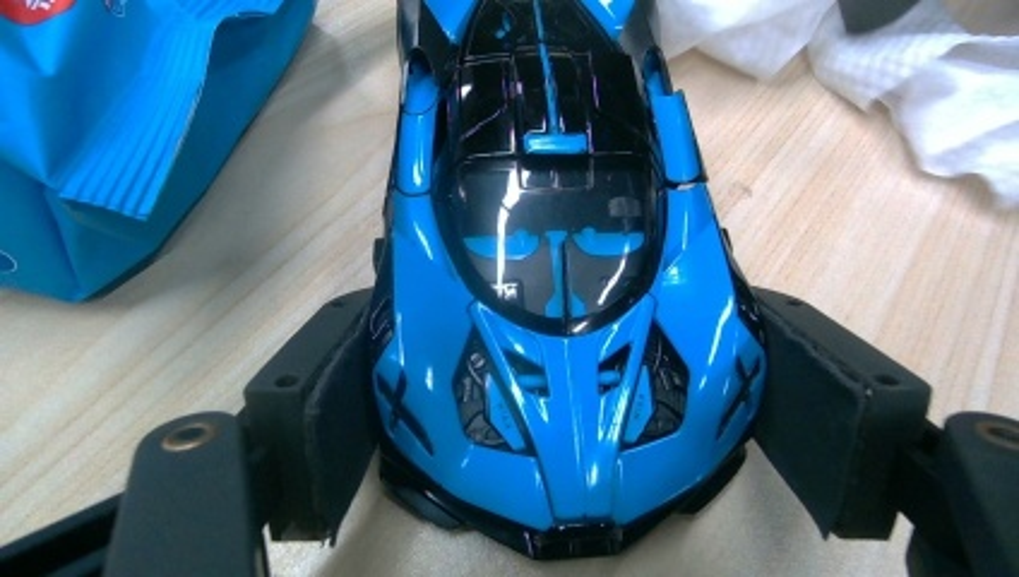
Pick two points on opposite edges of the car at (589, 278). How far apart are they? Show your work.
True size: about 6.1 cm
Endpoints: (378, 278), (743, 278)
Size in pixels = 743 - 378 = 365 px
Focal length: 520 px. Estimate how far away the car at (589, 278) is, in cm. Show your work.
Distance from the camera = focal length * true size / size in pixels = 520 * 6.1 / 365 = 8.7 cm
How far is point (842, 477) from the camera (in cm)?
6.6
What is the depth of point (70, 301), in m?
0.107
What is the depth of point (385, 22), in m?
0.168
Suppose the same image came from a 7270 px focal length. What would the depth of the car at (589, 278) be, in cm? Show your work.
Distance from the camera = focal length * true size / size in pixels = 7270 * 6.1 / 365 = 121.5 cm
